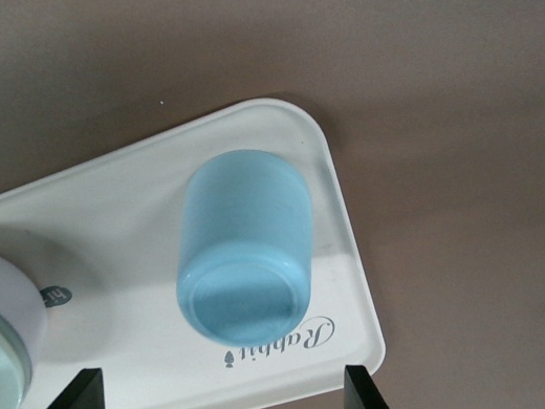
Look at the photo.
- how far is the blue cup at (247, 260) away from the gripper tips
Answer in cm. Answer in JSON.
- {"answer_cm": 4.8}
